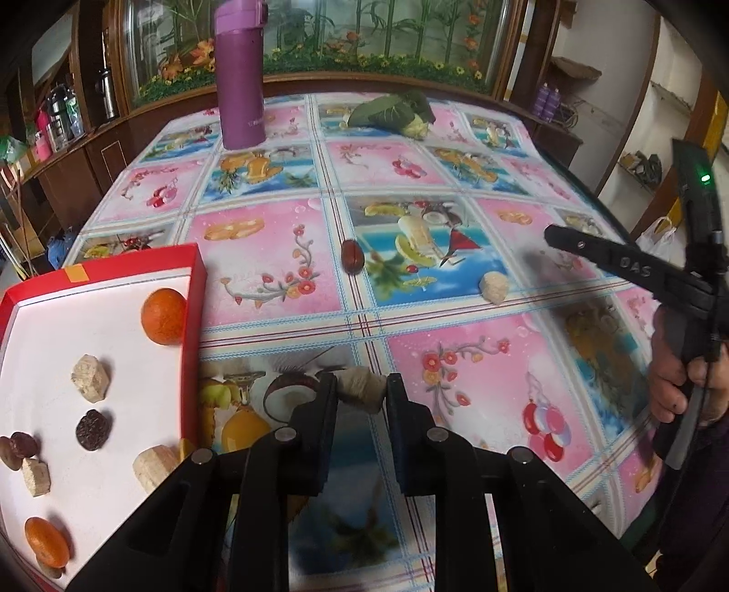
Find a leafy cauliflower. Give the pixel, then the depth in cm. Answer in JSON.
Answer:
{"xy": [393, 115], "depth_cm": 35.5}

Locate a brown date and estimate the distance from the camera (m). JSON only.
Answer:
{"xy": [353, 257], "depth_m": 0.192}

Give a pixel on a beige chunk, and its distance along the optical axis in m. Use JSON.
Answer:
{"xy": [363, 395], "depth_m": 0.112}

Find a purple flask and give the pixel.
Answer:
(240,78)

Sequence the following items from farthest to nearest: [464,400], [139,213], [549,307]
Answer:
[139,213] > [549,307] > [464,400]

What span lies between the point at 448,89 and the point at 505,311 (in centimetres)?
130.8

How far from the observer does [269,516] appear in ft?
0.148

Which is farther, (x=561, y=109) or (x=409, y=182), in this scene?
(x=561, y=109)

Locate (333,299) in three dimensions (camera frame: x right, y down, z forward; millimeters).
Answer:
(-18, -6, 185)

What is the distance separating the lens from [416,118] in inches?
13.77

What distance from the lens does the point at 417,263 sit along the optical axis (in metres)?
0.211

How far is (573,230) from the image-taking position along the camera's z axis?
15.9cm

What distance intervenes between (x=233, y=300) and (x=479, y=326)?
0.169m

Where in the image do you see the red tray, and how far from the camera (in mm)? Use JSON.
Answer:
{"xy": [194, 319], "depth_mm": 147}

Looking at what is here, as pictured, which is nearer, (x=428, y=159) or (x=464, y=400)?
(x=464, y=400)

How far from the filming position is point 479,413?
14.7 cm

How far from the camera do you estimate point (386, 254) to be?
0.214m

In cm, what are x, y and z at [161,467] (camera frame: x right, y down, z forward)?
(-9.2, 7.3, 8.8)

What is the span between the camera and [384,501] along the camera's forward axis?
0.378 ft

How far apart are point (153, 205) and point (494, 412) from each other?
14.46 inches

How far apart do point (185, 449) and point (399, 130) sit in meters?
0.463

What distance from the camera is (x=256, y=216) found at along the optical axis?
0.745 feet
